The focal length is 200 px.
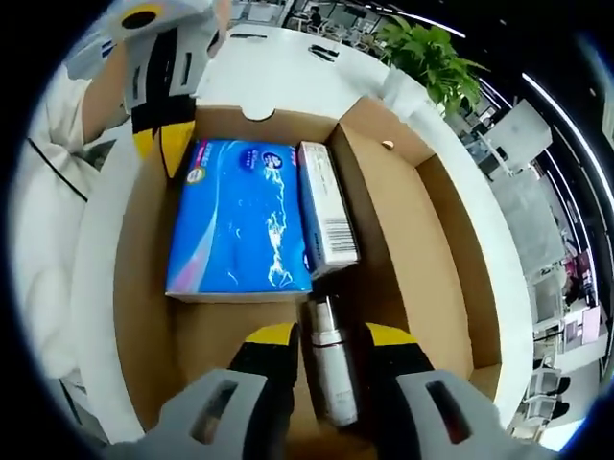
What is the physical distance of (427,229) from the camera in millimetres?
187

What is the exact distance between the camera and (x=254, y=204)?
0.14 meters

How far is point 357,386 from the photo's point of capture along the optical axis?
0.13 m

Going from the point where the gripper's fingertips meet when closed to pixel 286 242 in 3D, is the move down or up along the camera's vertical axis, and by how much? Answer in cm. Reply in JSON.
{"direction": "up", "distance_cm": 4.9}

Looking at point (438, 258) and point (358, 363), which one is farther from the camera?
point (438, 258)

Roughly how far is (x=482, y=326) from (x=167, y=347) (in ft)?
1.03

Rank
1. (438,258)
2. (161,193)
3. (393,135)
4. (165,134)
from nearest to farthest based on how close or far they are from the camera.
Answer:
(165,134), (161,193), (438,258), (393,135)

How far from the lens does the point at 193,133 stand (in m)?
0.13

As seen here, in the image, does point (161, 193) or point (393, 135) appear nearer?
point (161, 193)

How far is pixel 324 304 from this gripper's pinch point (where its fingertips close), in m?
0.03

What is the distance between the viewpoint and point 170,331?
0.366ft

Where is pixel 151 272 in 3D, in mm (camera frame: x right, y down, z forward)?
(-117, 27, 99)

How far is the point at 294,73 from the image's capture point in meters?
0.40

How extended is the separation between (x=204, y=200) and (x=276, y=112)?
0.09 m

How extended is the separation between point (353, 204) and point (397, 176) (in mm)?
77

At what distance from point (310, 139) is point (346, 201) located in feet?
0.25

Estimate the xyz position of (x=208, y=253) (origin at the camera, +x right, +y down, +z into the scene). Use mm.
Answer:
(-69, 12, 109)

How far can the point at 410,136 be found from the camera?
211 mm

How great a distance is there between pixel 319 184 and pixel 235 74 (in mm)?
400

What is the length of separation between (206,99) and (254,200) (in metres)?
0.28

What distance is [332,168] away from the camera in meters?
0.17

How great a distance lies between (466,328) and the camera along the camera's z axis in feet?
0.58

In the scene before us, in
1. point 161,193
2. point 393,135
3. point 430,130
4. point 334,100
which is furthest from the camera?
point 430,130

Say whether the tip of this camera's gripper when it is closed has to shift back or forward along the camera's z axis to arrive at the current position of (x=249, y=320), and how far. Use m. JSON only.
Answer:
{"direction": "forward", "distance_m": 0.023}

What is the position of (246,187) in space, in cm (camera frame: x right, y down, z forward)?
(-5.6, -3.4, 13.8)

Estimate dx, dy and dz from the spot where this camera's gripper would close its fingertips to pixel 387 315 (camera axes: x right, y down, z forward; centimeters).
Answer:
(3.0, -0.2, -0.9)

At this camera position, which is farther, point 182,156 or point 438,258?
point 438,258
